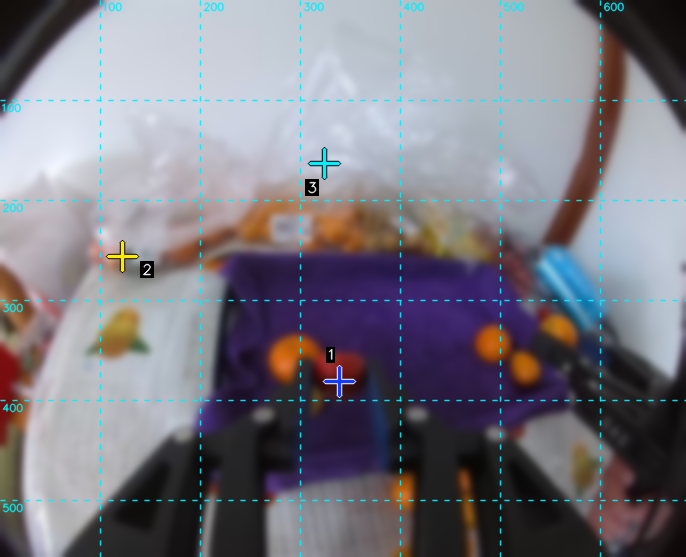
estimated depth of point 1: 11 cm
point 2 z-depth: 23 cm
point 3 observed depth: 17 cm
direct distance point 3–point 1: 15 cm
